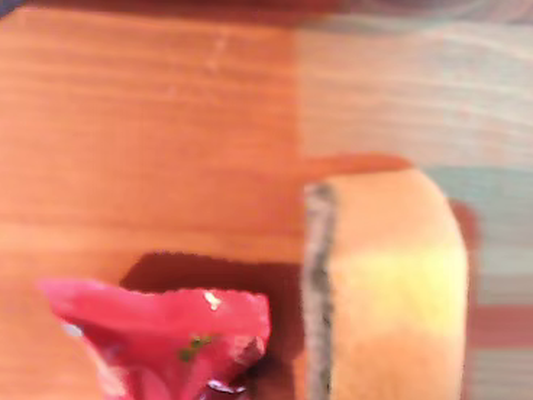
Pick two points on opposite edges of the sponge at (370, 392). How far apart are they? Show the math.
Actual span ≈ 2.4 cm
Endpoints: (307, 392), (459, 392)
Span in pixels = 459 - 307 = 152 px
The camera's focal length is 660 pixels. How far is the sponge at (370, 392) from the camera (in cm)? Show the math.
Depth = focal length * actual span / span in pixels = 660 * 2.4 / 152 = 10.4 cm
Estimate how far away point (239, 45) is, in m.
0.137
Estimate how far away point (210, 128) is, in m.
0.142
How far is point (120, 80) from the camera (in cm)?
13.9
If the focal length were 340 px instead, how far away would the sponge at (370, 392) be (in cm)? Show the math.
Depth = focal length * actual span / span in pixels = 340 * 2.4 / 152 = 5.4 cm
